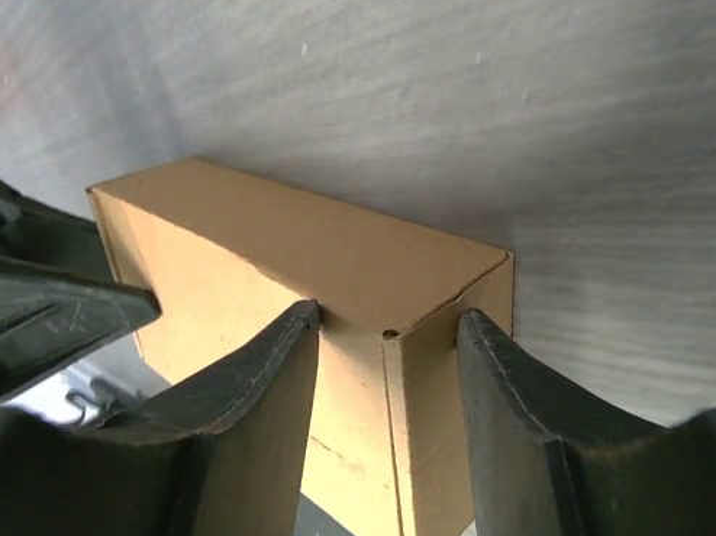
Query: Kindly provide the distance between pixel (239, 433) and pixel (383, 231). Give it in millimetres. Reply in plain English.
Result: A straight line from pixel (239, 433) to pixel (383, 231) would be 113 millimetres long.
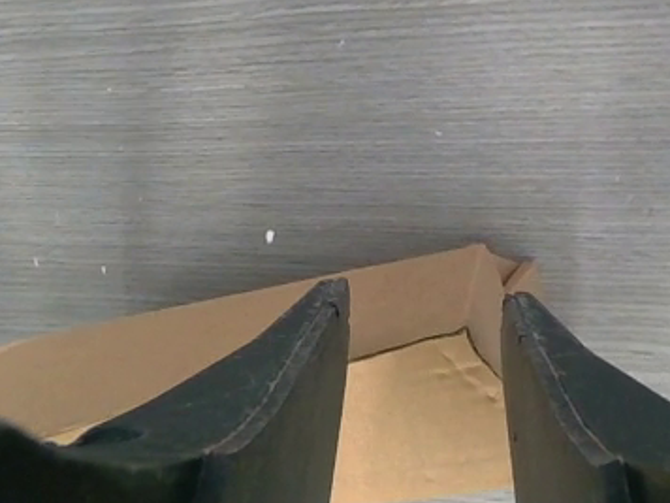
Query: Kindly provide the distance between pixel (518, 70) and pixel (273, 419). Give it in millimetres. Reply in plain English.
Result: A straight line from pixel (518, 70) to pixel (273, 419) would be 217 millimetres long.
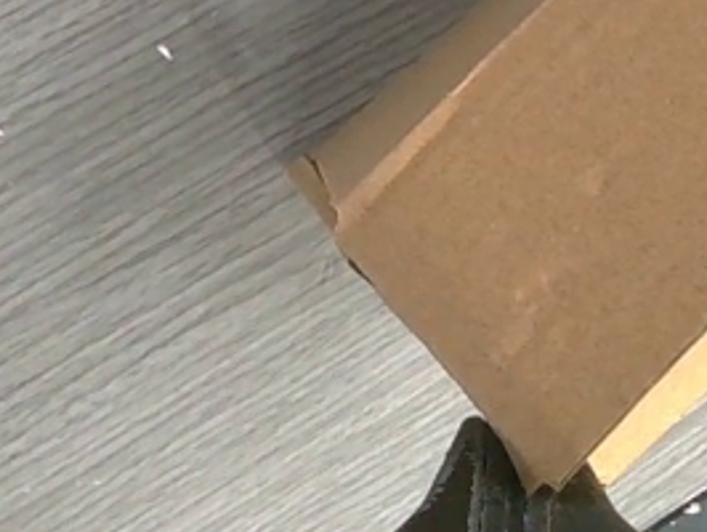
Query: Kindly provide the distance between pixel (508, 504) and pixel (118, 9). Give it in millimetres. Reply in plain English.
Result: A straight line from pixel (508, 504) to pixel (118, 9) would be 140 millimetres long.
